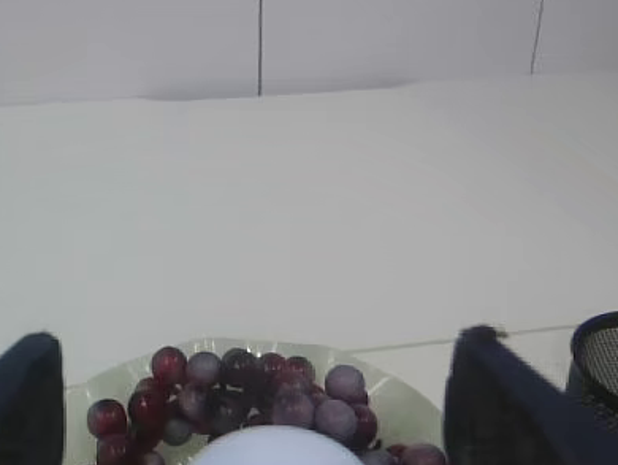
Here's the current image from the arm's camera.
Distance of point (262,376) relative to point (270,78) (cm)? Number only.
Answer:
70.7
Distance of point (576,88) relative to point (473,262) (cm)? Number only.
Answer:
53.3
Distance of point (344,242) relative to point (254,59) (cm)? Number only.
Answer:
44.0
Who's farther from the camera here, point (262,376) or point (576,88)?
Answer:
point (576,88)
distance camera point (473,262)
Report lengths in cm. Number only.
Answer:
63.7
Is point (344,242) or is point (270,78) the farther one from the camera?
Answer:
point (270,78)
